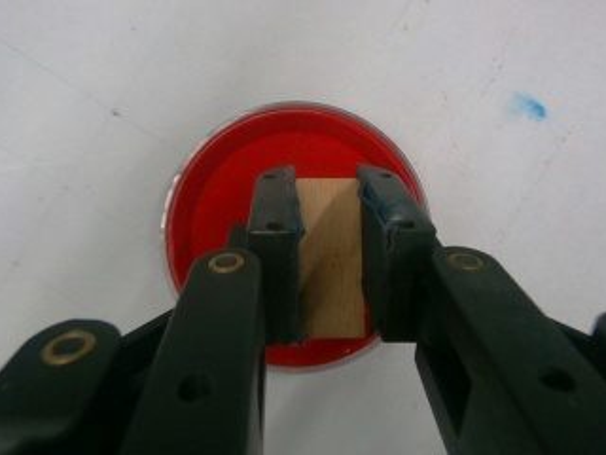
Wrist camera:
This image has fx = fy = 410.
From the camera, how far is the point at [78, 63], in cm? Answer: About 14.0 cm from the camera.
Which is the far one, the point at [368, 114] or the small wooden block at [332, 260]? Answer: The point at [368, 114] sits farther back.
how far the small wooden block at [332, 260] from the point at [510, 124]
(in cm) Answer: The distance is about 8.5 cm.
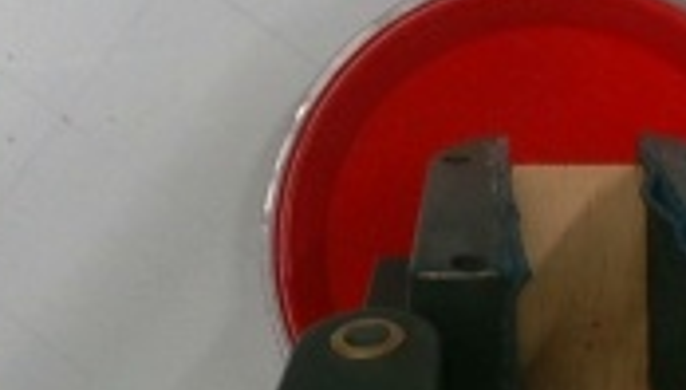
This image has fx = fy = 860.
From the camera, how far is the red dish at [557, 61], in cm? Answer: About 12.0 cm from the camera.
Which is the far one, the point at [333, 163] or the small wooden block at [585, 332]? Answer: The point at [333, 163] sits farther back.
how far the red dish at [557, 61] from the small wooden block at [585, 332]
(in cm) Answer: The distance is about 4.5 cm.
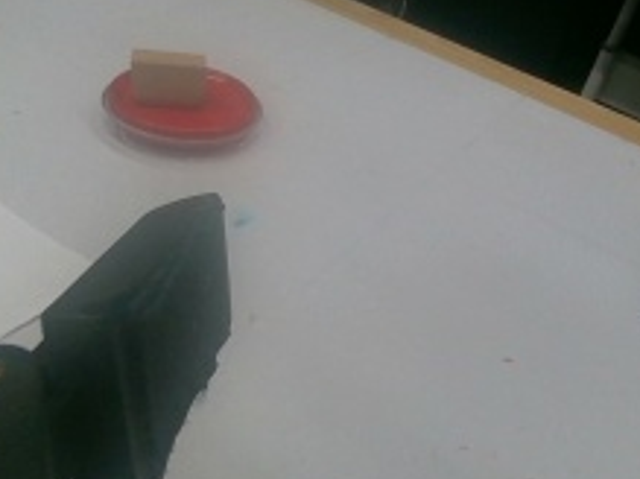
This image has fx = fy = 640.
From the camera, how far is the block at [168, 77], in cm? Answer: About 32.0 cm from the camera.
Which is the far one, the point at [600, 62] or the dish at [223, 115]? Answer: The point at [600, 62] sits farther back.
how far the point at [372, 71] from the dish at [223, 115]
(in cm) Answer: The distance is about 14.9 cm.
